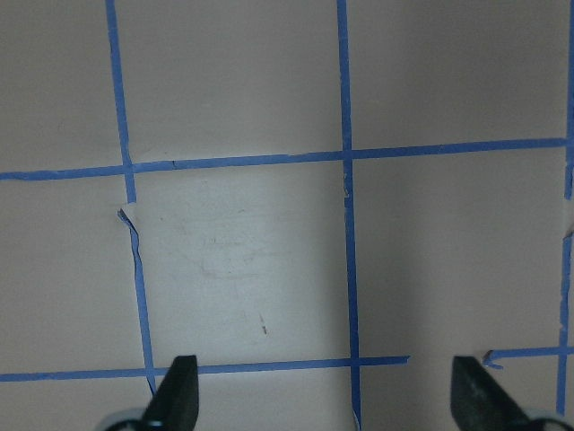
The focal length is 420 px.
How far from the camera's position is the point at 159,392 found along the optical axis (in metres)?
0.120

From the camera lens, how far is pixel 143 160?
458 mm

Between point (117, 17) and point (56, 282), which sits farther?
point (56, 282)

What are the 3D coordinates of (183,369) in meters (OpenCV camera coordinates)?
(-0.034, 0.049, 0.134)

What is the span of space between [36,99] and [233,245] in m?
0.266

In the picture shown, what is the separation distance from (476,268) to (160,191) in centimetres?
36.5

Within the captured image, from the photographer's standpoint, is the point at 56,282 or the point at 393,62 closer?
the point at 393,62

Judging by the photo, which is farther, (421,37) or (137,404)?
(137,404)

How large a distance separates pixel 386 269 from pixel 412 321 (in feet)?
0.228

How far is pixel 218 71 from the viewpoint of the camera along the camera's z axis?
17.46 inches

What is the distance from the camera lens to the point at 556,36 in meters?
0.434

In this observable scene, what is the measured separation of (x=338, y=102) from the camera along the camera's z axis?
44.6 cm

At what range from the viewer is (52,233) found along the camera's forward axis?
471 millimetres

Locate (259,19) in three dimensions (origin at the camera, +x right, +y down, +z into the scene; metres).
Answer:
(-0.031, -0.207, 0.435)

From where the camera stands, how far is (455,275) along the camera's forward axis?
47.2 cm

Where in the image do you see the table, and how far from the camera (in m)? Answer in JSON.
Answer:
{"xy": [328, 399], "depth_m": 0.495}

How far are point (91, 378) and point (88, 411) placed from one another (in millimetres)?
44

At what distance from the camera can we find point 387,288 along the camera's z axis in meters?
0.475
